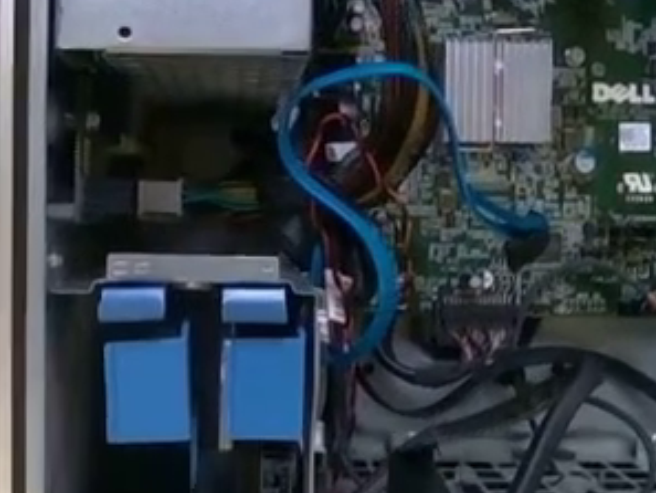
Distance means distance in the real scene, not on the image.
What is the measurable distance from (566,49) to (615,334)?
0.406 feet

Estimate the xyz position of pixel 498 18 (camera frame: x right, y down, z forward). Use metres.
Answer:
(0.069, -0.093, 0.363)

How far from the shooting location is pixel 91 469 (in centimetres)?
28.7

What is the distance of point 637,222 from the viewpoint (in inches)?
14.86

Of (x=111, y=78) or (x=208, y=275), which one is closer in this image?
(x=208, y=275)

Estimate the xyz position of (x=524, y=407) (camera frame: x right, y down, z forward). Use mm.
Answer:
(82, 67, 378)

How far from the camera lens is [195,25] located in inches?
8.24

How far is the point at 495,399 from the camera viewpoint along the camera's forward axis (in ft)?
1.233

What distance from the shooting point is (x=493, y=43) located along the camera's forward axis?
0.360 metres

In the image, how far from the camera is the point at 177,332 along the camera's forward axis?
22.5 centimetres

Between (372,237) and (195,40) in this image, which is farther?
(372,237)

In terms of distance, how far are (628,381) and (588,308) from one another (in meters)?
0.040

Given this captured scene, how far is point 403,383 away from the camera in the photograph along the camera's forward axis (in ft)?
1.237

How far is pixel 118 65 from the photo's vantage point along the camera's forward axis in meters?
0.227

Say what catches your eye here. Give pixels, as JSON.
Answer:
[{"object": "blue cable", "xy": [365, 228]}]

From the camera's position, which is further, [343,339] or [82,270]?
[343,339]

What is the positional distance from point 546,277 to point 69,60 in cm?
22.6

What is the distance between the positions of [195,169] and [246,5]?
0.145 m
